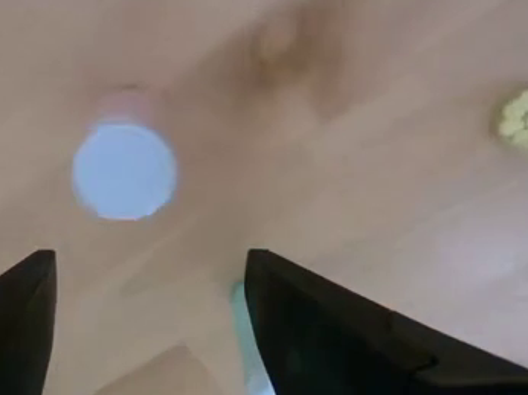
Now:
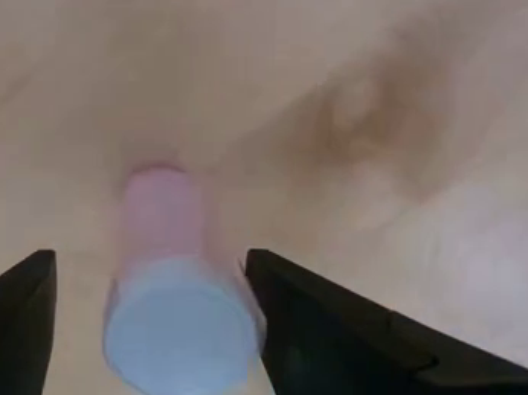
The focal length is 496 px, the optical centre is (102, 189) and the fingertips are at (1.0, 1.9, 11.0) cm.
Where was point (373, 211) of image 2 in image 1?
[294, 127]
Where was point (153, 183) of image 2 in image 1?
[123, 101]
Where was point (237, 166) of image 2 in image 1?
[185, 88]
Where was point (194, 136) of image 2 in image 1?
[153, 64]
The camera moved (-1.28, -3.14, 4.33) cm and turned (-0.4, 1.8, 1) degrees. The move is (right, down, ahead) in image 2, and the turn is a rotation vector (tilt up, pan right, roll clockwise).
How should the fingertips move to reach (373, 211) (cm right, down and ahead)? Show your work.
Same point in image 1: (294, 127)
Lens distortion: small
Corrected for the turn = (294, 127) rotated by (0.4, -1.8, -1) degrees = (275, 121)
Shift in x = 275 - 373 = -98 px
Pixels from centre = 275 - 102 = 173 px
Depth = (focal length · move right - pixels from centre · move ahead) / shift = (496 · (-1.28) - 173 · 4.33) / (-98) = (-634.88 - 749.09) / (-98) = -1383.97 / (-98) = 14.1 cm
Right of the camera = (x - centre x) · depth / focal length = (373 - 102) · 14.1 / 496 = 7.7 cm
Down from the camera = (y - centre y) · depth / focal length = (211 - 189) · 14.1 / 496 = 0.6 cm
From the fingertips = (right, down, depth) - fingertips = (7.7, 0.6, 14.1) - (1.0, 1.9, 11.0) = (6.7, -1.3, 3.1) cm
Between the fingers? no
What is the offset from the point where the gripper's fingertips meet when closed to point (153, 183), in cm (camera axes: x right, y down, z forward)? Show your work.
Same point in image 1: (123, 101)
Lens distortion: small
Corrected for the turn = (123, 101) rotated by (0.4, -1.8, -1) degrees = (106, 97)
Shift in y = 97 - 183 = -86 px
Pixels from centre = 97 - 189 = -92 px
Depth = (focal length · move down - pixels from centre · move ahead) / shift = (496 · (-3.14) - (-92) · 4.33) / (-86) = (-1557.44 - (-398.36)) / (-86) = -1159.08 / (-86) = 13.5 cm
Right of the camera = (x - centre x) · depth / focal length = (153 - 102) · 13.5 / 496 = 1.4 cm
Down from the camera = (y - centre y) · depth / focal length = (183 - 189) · 13.5 / 496 = -0.2 cm
From the fingertips = (right, down, depth) - fingertips = (1.4, -0.2, 13.5) - (1.0, 1.9, 11.0) = (0.4, -2.1, 2.5) cm
Between the fingers? no
